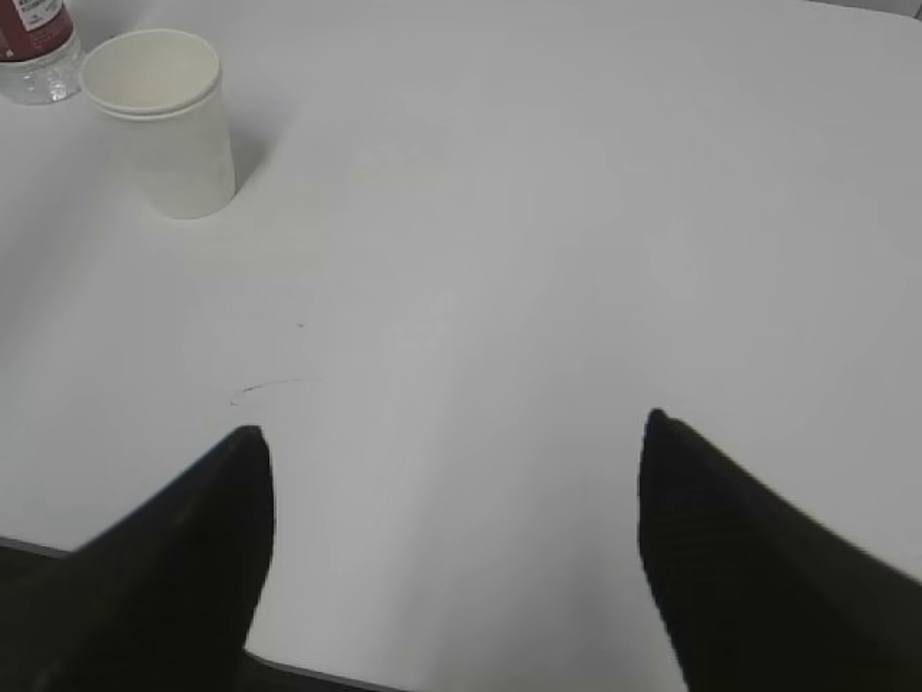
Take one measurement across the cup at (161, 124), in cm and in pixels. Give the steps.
Real size ≈ 6.0 cm
Edges: (112, 131), (226, 116)
Size in the image = sqrt((226 - 112)^2 + (131 - 116)^2) = 115 px
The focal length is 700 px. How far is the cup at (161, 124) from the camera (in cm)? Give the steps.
Depth = focal length * real size / size in the image = 700 * 6.0 / 115 = 36.5 cm
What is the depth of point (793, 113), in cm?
54.0
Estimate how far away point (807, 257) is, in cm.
45.1
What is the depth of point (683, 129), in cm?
52.2
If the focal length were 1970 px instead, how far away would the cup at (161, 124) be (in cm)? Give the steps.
Depth = focal length * real size / size in the image = 1970 * 6.0 / 115 = 102.8 cm
